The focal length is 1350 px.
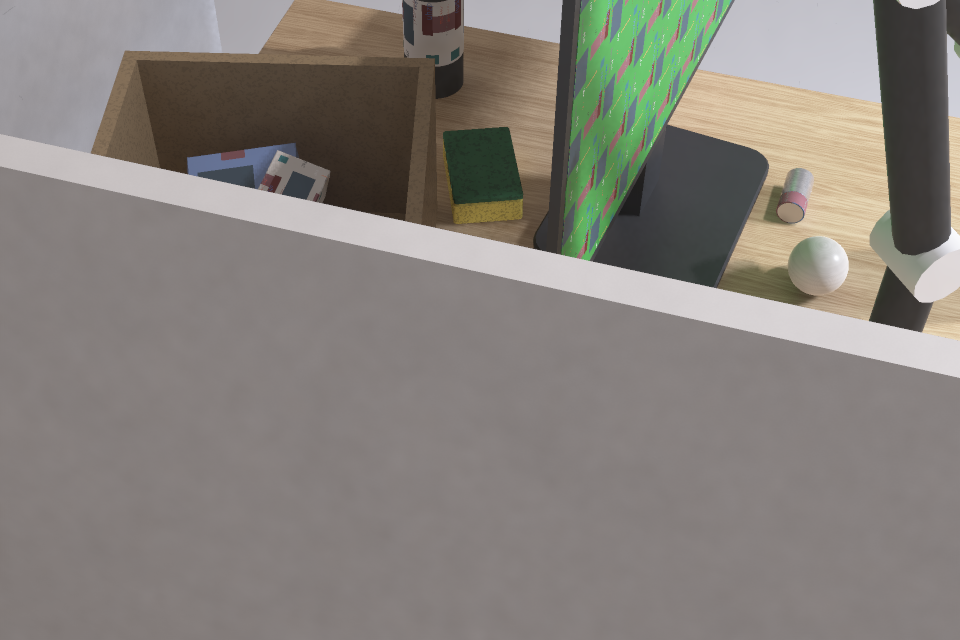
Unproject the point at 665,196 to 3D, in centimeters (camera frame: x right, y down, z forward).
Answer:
(17.2, -11.5, 125.7)

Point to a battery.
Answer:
[795, 195]

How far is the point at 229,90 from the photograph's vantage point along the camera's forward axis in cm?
114.8

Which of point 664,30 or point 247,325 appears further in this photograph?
point 664,30

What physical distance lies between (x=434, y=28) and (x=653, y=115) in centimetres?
29.6

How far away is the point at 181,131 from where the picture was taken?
1182 mm

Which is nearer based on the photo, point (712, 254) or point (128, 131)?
point (128, 131)

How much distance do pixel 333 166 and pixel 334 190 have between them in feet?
0.095

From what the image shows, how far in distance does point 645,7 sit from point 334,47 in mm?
543

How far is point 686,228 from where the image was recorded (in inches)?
48.35

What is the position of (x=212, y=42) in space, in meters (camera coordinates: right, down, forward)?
(-0.309, -0.320, 1.562)

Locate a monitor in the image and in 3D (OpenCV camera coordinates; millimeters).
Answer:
[617,133], at (101, -137, 997)

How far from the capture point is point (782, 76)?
270.1 centimetres

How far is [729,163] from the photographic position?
50.74 inches

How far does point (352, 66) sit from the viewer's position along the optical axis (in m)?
1.125

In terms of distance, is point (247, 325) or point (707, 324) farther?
point (247, 325)

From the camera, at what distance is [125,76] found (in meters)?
1.111

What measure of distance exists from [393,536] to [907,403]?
0.996ft

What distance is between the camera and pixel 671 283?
565 millimetres
